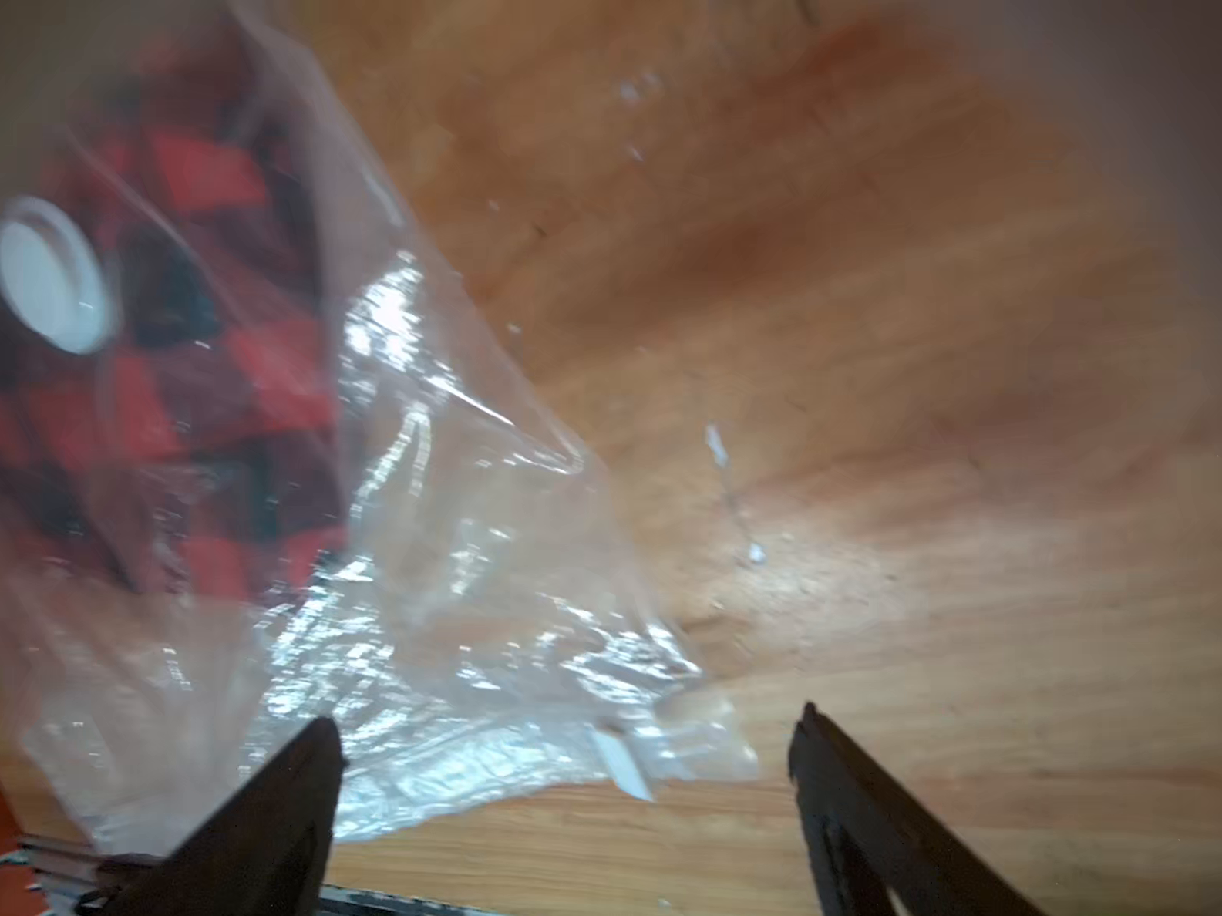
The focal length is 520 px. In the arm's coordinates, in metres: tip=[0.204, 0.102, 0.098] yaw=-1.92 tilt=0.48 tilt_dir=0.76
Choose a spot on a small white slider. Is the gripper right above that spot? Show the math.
Small white slider: at (621, 757)
Going straight down, the gripper lands at: (685, 554)
Gap right in the image: about -0.020 m
Gap up in the image: about -0.084 m
Image right, in the arm's axes = (cos(yaw), sin(yaw)) = (cos(-1.92), sin(-1.92)) = (-0.342, -0.940)
Image up, in the arm's axes = (-sin(yaw), cos(yaw)) = (0.940, -0.342)
Move = gap right * image right + gap up * image up = -0.020 * (-0.342, -0.940) + (-0.084) * (0.940, -0.342) = (-0.072, 0.048) m
Target = tip + move = (0.204, 0.102) + (-0.072, 0.048) = (0.132, 0.150) m
Length of the move = sqrt((-0.072)^2 + 0.048^2) = 0.087 m
Lined up (within 0.02 m)? 0.087 >= 0.02, so no
